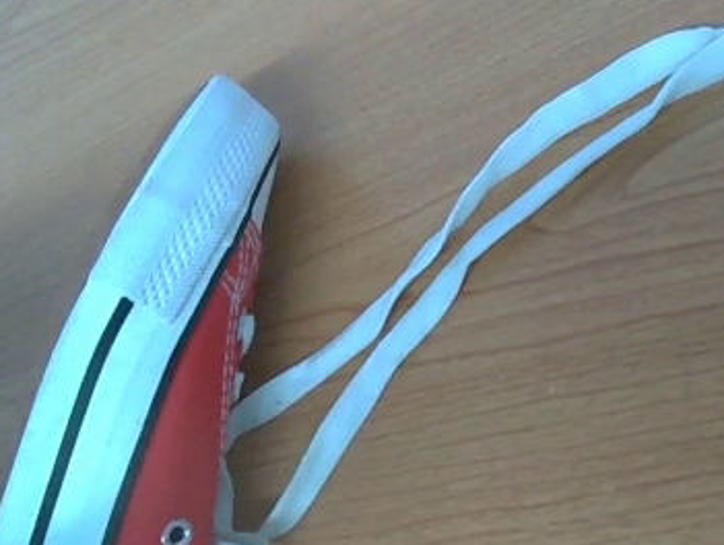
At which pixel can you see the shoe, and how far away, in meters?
(180, 502), 0.198 meters

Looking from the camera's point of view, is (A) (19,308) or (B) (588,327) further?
(A) (19,308)

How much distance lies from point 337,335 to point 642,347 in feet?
0.296

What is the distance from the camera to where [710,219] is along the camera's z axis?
18.7 centimetres

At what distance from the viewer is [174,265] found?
20.4 cm

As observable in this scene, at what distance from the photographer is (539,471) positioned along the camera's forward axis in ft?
0.631

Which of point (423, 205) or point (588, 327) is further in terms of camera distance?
point (423, 205)

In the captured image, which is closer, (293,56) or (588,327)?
(588,327)

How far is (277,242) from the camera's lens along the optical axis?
10.36 inches

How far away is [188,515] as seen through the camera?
20.1 centimetres

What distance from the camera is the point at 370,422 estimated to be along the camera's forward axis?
0.224 meters

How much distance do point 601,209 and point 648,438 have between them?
0.060 metres

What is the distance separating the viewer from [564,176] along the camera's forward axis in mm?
213

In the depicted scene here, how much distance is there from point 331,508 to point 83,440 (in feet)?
0.225

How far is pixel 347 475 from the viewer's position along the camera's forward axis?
222 mm

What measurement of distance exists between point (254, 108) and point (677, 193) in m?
0.117

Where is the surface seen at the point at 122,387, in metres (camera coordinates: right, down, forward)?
(-0.055, 0.027, 0.194)

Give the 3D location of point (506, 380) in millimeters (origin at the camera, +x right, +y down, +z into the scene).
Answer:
(37, 28, 205)
